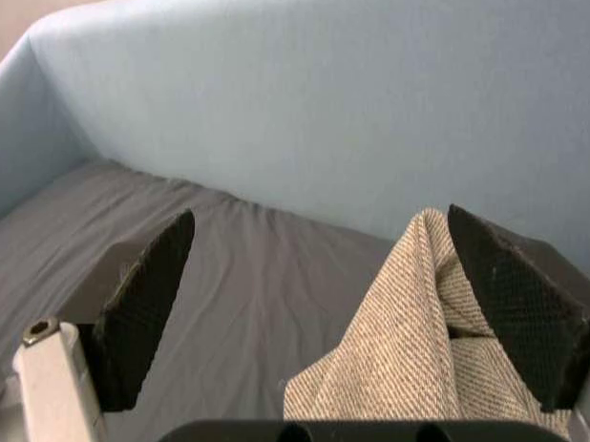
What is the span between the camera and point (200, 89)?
2.394ft

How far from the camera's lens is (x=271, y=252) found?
627mm

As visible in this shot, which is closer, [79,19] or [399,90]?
[399,90]

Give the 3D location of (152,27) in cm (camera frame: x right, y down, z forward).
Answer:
(-33.5, -34.0, 72.2)

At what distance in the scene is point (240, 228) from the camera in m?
0.703

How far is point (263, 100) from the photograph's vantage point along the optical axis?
2.116 ft

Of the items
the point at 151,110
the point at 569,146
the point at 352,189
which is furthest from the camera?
the point at 151,110

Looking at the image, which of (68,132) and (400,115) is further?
(68,132)

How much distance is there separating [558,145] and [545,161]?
22mm

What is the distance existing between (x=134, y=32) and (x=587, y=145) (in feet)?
2.966

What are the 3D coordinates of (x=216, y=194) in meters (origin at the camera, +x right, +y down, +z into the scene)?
(-0.212, -0.054, 0.835)

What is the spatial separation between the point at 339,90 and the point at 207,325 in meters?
0.380

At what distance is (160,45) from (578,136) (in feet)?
2.608

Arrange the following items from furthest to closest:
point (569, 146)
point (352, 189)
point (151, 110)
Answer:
point (151, 110) → point (352, 189) → point (569, 146)

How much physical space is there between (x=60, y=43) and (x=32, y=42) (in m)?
0.151

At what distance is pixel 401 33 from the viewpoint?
45.2cm

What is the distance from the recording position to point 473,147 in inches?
18.52

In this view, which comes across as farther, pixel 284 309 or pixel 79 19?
pixel 79 19

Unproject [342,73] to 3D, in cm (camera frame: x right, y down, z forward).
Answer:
(8.0, -18.9, 52.7)

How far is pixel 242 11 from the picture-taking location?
1.895 ft

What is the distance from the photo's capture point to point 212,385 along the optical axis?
1.493 ft

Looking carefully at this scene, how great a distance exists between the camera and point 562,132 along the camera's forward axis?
1.324 ft

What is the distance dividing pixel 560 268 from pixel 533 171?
1.514ft
